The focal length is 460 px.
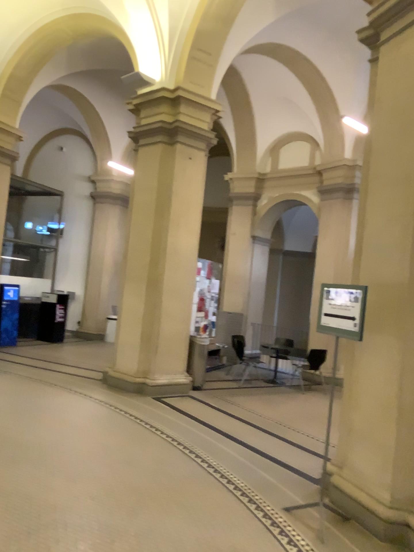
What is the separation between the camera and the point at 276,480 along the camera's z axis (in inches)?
161

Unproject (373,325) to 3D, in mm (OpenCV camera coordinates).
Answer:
(1353, 419, 3748)

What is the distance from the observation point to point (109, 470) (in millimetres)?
3963

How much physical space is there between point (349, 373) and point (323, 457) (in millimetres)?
1164

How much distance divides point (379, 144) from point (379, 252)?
90 cm

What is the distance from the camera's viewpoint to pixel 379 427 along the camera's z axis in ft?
11.5

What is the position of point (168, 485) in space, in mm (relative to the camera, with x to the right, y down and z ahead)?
(-329, 1748, 3795)

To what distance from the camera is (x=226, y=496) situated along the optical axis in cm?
371

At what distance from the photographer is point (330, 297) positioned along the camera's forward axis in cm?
351

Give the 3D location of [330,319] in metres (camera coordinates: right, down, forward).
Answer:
(0.93, 0.34, 3.48)

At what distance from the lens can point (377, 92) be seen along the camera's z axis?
12.6ft

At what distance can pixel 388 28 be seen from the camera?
152 inches

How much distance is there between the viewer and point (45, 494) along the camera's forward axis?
11.2ft

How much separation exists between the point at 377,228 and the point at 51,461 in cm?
344

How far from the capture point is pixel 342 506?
3604 mm
